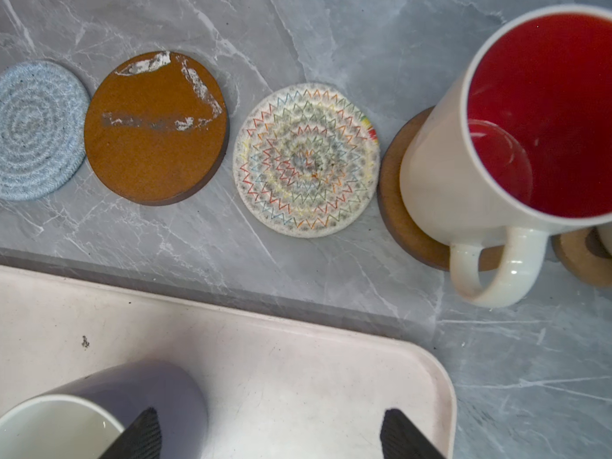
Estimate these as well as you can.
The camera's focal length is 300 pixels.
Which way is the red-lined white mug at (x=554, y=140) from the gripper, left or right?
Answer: Right
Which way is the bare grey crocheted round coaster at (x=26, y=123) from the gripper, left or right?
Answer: Left
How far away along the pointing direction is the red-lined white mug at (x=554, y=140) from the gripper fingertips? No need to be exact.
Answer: 11 cm
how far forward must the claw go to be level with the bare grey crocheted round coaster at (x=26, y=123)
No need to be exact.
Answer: 19 cm
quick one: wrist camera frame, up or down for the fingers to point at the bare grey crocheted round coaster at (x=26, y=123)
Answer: Up
